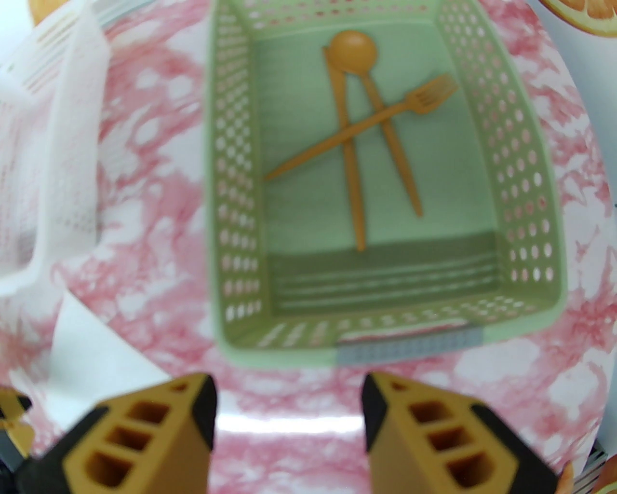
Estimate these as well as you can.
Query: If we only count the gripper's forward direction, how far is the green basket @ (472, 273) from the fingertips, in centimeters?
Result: 12.1 centimeters or so.
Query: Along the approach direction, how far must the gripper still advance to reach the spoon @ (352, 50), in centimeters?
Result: About 22.7 centimeters, forward only.
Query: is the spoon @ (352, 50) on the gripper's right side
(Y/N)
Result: Y
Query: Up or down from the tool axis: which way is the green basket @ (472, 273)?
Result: You'd move down.
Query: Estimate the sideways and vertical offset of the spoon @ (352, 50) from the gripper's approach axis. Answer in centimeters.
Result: Move the gripper 5.2 centimeters to the right and 11.4 centimeters up.
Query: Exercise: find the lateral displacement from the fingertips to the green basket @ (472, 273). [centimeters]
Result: 13.9 centimeters to the right, more or less.
